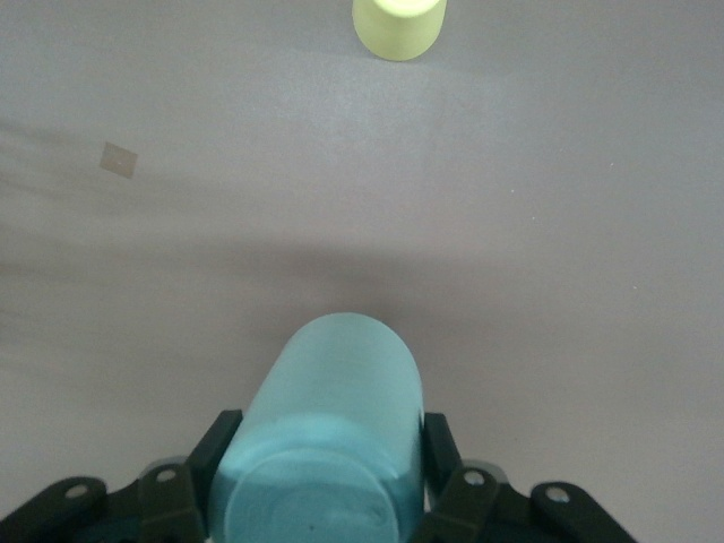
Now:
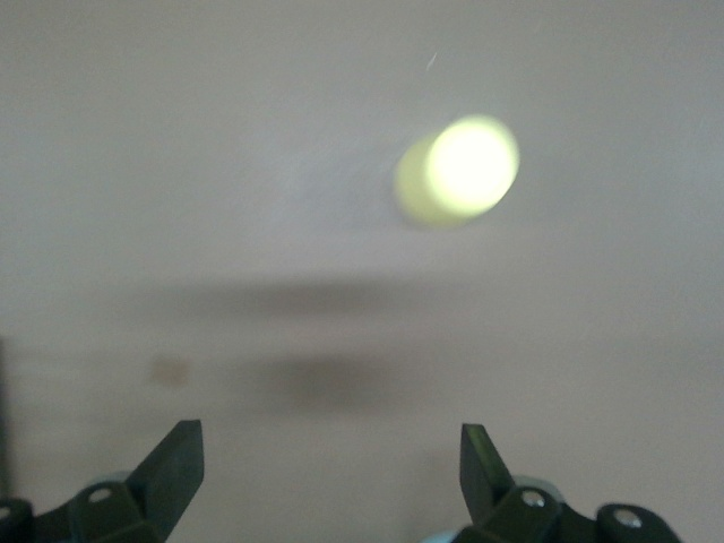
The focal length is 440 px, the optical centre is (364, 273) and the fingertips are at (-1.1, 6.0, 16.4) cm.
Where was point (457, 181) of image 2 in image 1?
out of view
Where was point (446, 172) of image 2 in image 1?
out of view
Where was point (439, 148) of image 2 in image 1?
out of view
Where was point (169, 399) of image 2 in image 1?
[116, 185]
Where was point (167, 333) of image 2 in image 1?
[120, 120]
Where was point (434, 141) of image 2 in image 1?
out of view
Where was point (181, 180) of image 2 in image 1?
out of view
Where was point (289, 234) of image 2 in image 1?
[246, 42]
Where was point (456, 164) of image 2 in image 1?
out of view
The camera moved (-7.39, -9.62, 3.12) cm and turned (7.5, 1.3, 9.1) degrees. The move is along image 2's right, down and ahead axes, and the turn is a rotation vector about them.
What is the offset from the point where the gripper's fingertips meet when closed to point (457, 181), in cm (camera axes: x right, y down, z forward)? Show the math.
Same point in image 1: out of view, so can't triangulate
Depth ≈ 27.4 cm
Right of the camera = (x − centre x) × depth / focal length = (457 − 364) × 27.4 / 440 = 5.8 cm
Down from the camera = (y − centre y) × depth / focal length = (181 − 273) × 27.4 / 440 = -5.7 cm
Offset = (right, down, depth) − fingertips = (5.8, -5.7, 27.4) − (-1.1, 6.0, 16.4) = (6.9, -11.7, 11.0) cm
Between the fingers? no
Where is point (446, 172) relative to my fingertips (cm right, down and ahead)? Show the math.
Same point in image 1: out of view, so can't triangulate
Depth ≈ 27.3 cm
Right of the camera = (x − centre x) × depth / focal length = (446 − 364) × 27.3 / 440 = 5.1 cm
Down from the camera = (y − centre y) × depth / focal length = (172 − 273) × 27.3 / 440 = -6.3 cm
Offset = (right, down, depth) − fingertips = (5.1, -6.3, 27.3) − (-1.1, 6.0, 16.4) = (6.2, -12.3, 10.9) cm
Between the fingers? no
